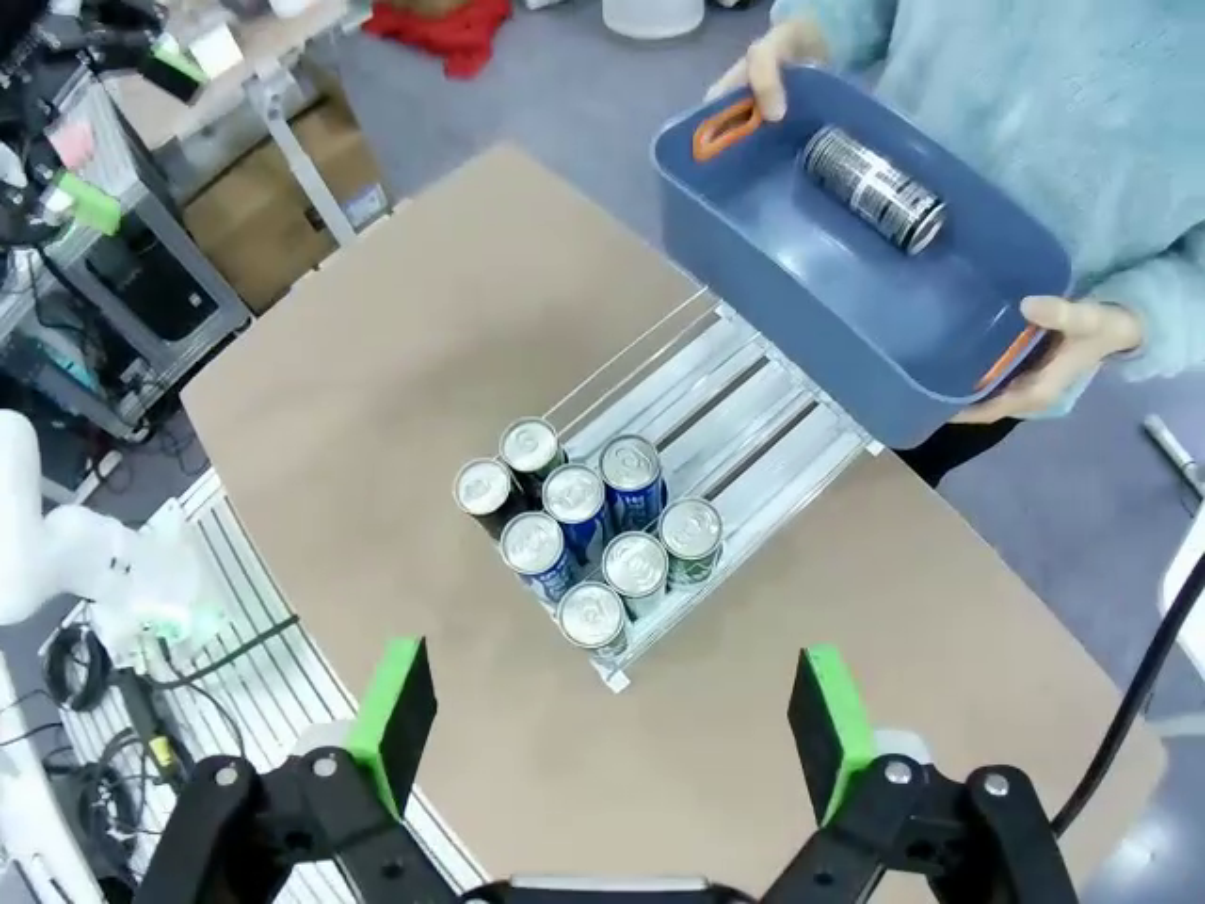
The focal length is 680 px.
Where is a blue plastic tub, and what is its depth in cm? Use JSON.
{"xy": [906, 338], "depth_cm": 46.9}
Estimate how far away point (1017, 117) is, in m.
0.415
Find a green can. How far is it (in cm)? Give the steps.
Pixel: (691, 526)
Edges: (663, 544), (722, 544)
Size in the image = 722 - 663 = 59 px
Actual size: about 4.6 cm
Depth = focal length * actual size / size in the image = 680 * 4.6 / 59 = 53.0 cm
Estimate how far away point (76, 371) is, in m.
1.745
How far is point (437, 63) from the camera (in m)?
2.349
